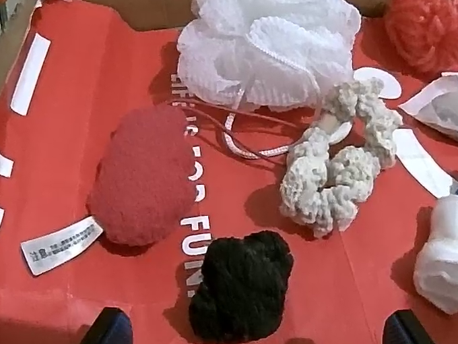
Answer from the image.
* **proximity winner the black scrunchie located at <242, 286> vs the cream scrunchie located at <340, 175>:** The black scrunchie
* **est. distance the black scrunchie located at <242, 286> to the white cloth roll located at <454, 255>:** 8.5 centimetres
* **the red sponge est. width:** 4.1 centimetres
